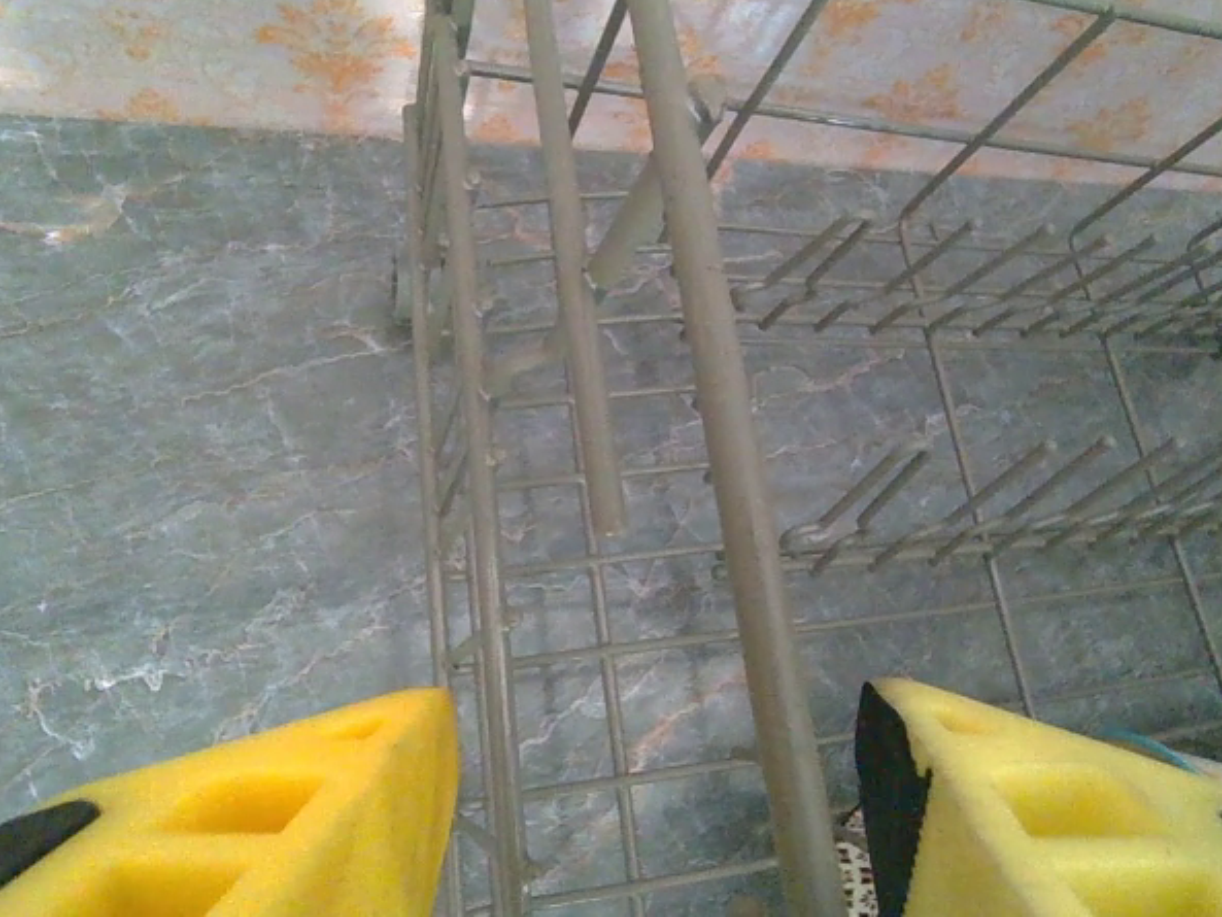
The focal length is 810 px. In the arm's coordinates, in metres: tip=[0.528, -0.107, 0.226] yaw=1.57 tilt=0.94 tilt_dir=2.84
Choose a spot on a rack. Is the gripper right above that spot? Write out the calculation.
Rack: at (928, 287)
Where the gripper would land: (655, 724)
Error right in the image ~ 0.232 m
Error up in the image ~ 0.237 m
Image right, in the arm's axes = (cos(yaw), sin(yaw)) = (cos(1.57), sin(1.57)) = (0.001, 1.000)
Image up, in the arm's axes = (-sin(yaw), cos(yaw)) = (-1.000, 0.001)
Move = error right * image right + error up * image up = 0.232 * (0.001, 1.000) + 0.237 * (-1.000, 0.001) = (-0.237, 0.232) m
Goal = tip + move = (0.528, -0.107) + (-0.237, 0.232) = (0.291, 0.125) m
Length of the move = sqrt((-0.237)**2 + 0.232**2) = 0.332 m
Lined up (within 0.02 m)? 0.332 >= 0.02, so no
